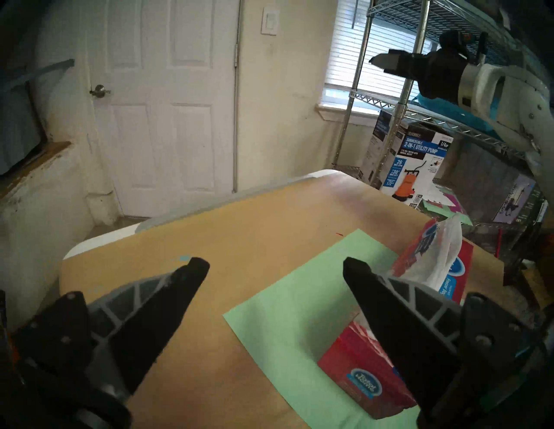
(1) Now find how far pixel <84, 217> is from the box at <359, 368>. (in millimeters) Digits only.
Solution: 1672
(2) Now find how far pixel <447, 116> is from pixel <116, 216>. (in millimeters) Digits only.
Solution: 2029
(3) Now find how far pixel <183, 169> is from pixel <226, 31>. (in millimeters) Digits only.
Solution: 758
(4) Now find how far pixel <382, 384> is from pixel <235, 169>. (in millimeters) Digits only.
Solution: 1184
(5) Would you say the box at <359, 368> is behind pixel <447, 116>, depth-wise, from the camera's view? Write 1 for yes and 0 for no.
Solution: 0
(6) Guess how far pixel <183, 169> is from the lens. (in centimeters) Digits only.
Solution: 122.7
